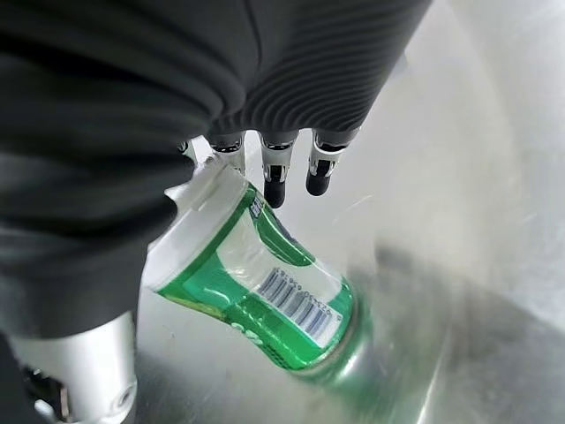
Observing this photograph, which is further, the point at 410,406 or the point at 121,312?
the point at 410,406

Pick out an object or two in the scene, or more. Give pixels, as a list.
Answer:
- can (264, 291)

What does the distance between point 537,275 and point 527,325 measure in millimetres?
23

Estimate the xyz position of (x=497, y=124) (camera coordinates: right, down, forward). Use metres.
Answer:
(0.148, -0.066, 0.181)

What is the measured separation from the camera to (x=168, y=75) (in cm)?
5.0

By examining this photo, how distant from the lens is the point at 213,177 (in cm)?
9.5

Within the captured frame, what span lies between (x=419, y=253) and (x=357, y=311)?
0.165ft

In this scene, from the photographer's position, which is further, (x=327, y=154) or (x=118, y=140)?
(x=327, y=154)

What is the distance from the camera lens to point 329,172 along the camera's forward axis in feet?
0.457

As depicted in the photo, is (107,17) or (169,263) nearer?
(107,17)

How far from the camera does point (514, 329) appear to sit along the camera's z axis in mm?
108

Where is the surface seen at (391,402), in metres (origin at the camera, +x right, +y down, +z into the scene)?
(0.053, 0.076, 0.120)

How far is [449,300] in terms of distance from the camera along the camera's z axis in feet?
0.430

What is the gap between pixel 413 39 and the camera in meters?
0.339

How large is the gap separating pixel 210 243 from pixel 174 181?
1.42 inches

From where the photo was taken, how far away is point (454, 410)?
0.344ft

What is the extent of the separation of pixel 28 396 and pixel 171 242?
5.4 centimetres

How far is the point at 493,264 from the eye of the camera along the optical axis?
128mm
